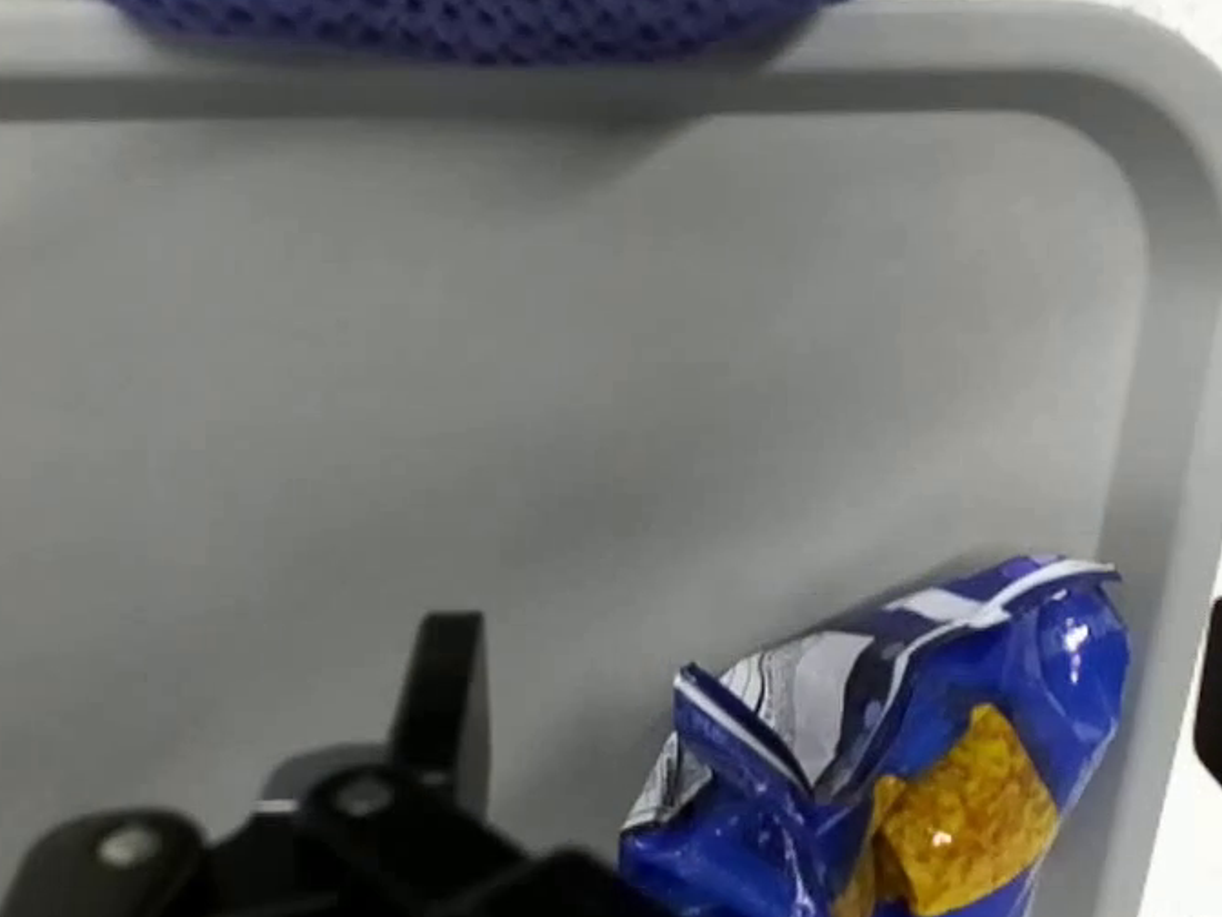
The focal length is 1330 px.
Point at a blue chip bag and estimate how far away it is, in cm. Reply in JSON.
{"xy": [879, 761], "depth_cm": 23.1}
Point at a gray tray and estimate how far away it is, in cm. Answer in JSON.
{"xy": [30, 361], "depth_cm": 23.9}
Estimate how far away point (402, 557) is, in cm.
26.8
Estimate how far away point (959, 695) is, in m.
0.238
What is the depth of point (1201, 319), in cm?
26.6
